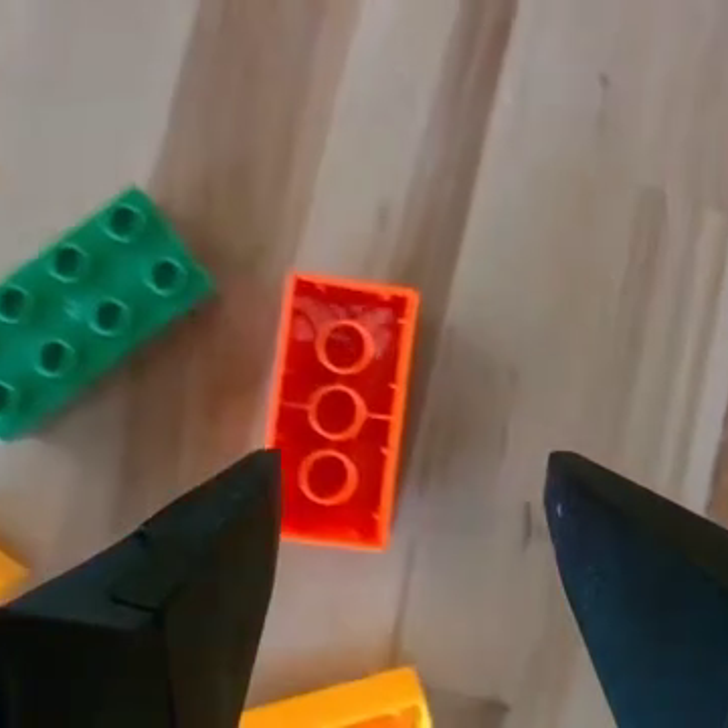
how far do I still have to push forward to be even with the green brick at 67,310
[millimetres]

53 mm ahead.

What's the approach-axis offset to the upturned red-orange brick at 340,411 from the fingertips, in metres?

0.051 m ahead.

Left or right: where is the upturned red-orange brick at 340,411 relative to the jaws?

From what I can see, left.

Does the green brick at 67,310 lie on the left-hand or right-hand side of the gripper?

Left for the green brick at 67,310.

